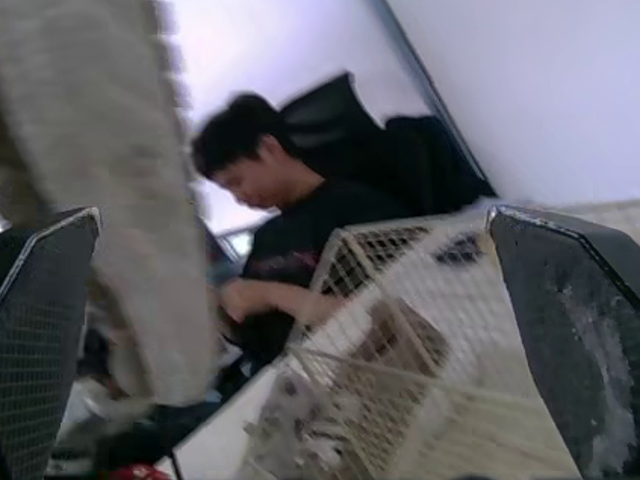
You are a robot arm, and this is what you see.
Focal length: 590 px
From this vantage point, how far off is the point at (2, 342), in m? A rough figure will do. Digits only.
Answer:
0.06
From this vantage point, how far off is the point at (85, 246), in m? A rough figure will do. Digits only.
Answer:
0.10
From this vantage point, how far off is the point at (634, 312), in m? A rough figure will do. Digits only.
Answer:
0.07
